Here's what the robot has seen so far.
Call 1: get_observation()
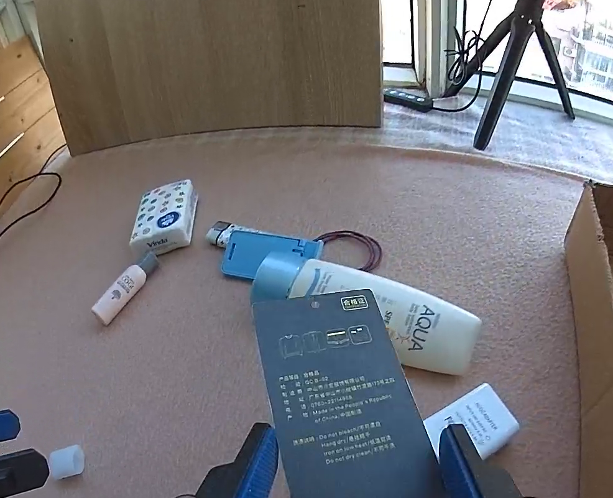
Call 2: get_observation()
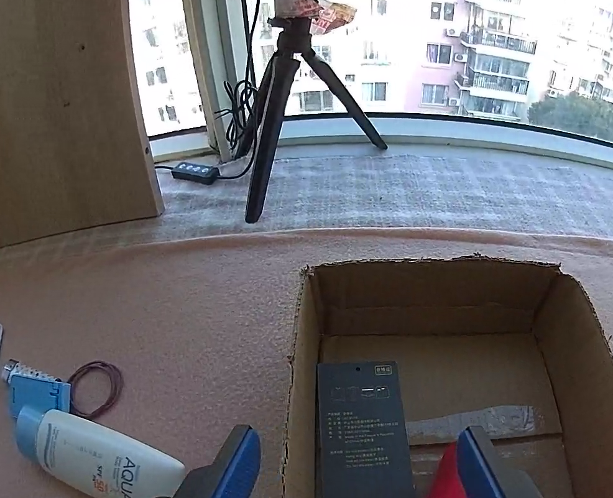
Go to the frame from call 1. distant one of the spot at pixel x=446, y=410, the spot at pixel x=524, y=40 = spot at pixel x=524, y=40
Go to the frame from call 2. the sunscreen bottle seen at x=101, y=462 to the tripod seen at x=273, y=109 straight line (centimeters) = 31.0
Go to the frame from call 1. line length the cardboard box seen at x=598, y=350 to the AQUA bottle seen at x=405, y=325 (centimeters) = 11.4
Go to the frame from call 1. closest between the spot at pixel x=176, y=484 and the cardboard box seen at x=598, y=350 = cardboard box seen at x=598, y=350
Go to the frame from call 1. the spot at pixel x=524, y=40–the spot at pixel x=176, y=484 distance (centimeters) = 49.4
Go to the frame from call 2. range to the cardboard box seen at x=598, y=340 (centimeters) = 16.5
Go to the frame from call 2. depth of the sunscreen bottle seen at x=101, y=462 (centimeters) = 17.9
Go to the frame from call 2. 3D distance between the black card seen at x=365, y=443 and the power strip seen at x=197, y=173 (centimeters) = 36.1
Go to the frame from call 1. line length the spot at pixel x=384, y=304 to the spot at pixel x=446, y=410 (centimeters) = 7.1
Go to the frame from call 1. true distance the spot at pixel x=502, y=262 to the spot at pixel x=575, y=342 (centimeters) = 8.2
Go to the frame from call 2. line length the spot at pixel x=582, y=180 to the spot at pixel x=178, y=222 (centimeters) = 48.8
